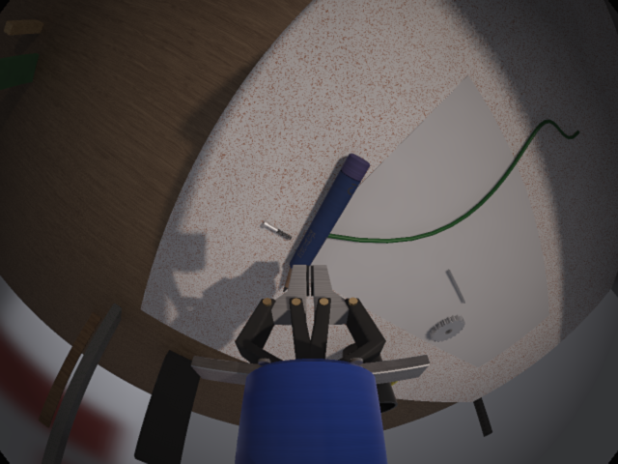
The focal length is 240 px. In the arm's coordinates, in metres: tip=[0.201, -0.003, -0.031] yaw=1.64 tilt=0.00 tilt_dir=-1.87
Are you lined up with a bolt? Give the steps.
Bolt: pixel (276, 230)
Spot straight below the gripper: (309, 236)
Error right in the image: about -0.027 m
Error up in the image: about 0.000 m
Image right, in the arm's axes = (cos(yaw), sin(yaw)) = (cos(1.64), sin(1.64)) = (-0.069, 0.998)
Image up, in the arm's axes = (-sin(yaw), cos(yaw)) = (-0.998, -0.069)
Move = error right * image right + error up * image up = -0.027 * (-0.069, 0.998) + 0.000 * (-0.998, -0.069) = (0.002, -0.027) m
Target = tip + move = (0.201, -0.003) + (0.002, -0.027) = (0.203, -0.030) m
Length of the move = sqrt(0.002^2 + (-0.027)^2) = 0.027 m
Lined up (within 0.02 m)? 0.027 >= 0.02, so no
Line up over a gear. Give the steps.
Gear: pixel (445, 325)
Spot straight below the gripper: (309, 236)
Error right in the image: about 0.188 m
Error up in the image: about -0.151 m
Image right, in the arm's axes = (cos(yaw), sin(yaw)) = (cos(1.64), sin(1.64)) = (-0.069, 0.998)
Image up, in the arm's axes = (-sin(yaw), cos(yaw)) = (-0.998, -0.069)
Move = error right * image right + error up * image up = 0.188 * (-0.069, 0.998) + (-0.151) * (-0.998, -0.069) = (0.138, 0.198) m
Target = tip + move = (0.201, -0.003) + (0.138, 0.198) = (0.339, 0.195) m
Length of the move = sqrt(0.138^2 + 0.198^2) = 0.241 m
Lined up before moving (within 0.02 m)? 0.241 >= 0.02, so no
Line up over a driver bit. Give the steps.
Driver bit: pixel (456, 285)
Spot straight below the gripper: (309, 236)
Error right in the image: about 0.173 m
Error up in the image: about -0.078 m
Image right, in the arm's axes = (cos(yaw), sin(yaw)) = (cos(1.64), sin(1.64)) = (-0.069, 0.998)
Image up, in the arm's axes = (-sin(yaw), cos(yaw)) = (-0.998, -0.069)
Move = error right * image right + error up * image up = 0.173 * (-0.069, 0.998) + (-0.078) * (-0.998, -0.069) = (0.066, 0.178) m
Target = tip + move = (0.201, -0.003) + (0.066, 0.178) = (0.267, 0.175) m
Length of the move = sqrt(0.066^2 + 0.178^2) = 0.190 m
Lined up before moving (within 0.02 m)? 0.190 >= 0.02, so no
